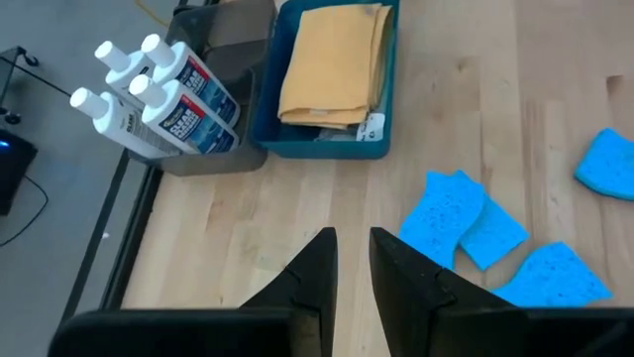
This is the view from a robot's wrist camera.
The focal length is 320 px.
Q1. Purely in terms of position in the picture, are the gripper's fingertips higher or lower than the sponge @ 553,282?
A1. higher

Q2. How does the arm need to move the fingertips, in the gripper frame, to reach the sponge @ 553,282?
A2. right: 227 mm, then down: 151 mm, then forward: 173 mm

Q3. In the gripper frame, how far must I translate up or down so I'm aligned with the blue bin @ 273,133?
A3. down: 39 mm

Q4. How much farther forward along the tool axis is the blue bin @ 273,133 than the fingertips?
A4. 372 mm

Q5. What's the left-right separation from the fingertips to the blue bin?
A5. left: 79 mm

